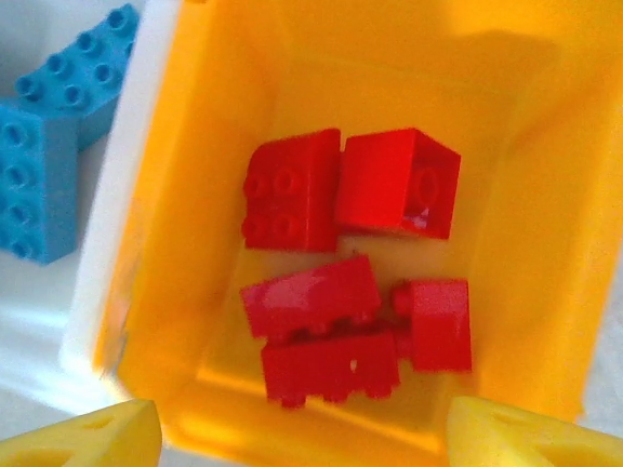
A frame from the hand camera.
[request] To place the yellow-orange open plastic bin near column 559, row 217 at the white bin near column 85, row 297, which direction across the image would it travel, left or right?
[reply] Left.
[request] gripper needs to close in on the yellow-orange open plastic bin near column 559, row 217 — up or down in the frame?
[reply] Up.
